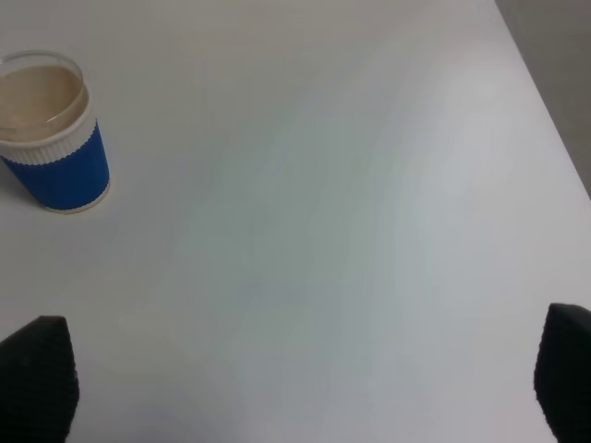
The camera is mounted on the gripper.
Compute the depth of the surface at (21, 158) in camera coordinates. Use meters. Roughly is fine. Return JSON. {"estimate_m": 0.35}
Which is the more faraway one, the surface at (140, 123) or the surface at (462, 296)? Return JSON. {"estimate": "surface at (140, 123)"}
How far away from the viewer does the surface at (43, 248) sit, in meters? Roughly is fine. Return JSON. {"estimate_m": 0.40}
Next, the distance between the surface at (21, 158) and the surface at (140, 123). Use meters. Roughly is fine. Return JSON. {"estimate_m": 0.14}
Give the 3D distance separating the surface at (43, 248) and the surface at (462, 296). Use meters. Roughly is fine. Return JSON. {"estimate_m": 0.29}
Tell me how far it is between the surface at (316, 84) and the surface at (306, 343). Use meters. Roughly is fine. Return JSON. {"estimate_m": 0.26}
Tell me if the surface at (513, 227) is farther away than the surface at (306, 343). Return JSON. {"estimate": true}
Quick one: depth of the surface at (316, 84), in meters? Roughly is fine. Return JSON. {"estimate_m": 0.52}
